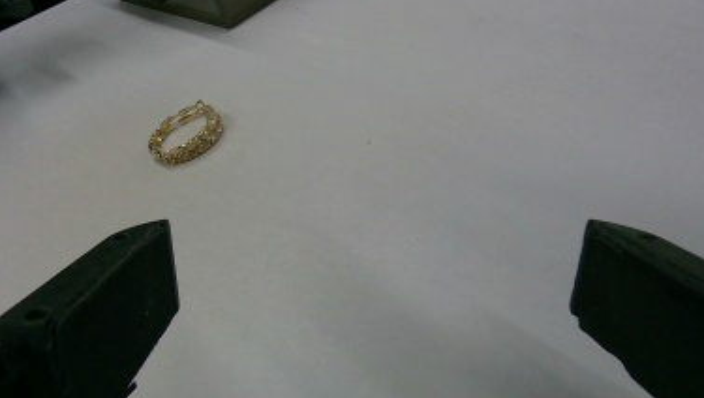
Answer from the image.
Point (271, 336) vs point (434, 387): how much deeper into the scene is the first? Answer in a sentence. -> It's 2.1 centimeters deeper.
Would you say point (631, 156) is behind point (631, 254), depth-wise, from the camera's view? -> yes
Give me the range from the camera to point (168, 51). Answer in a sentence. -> It's about 33.0 centimeters away.
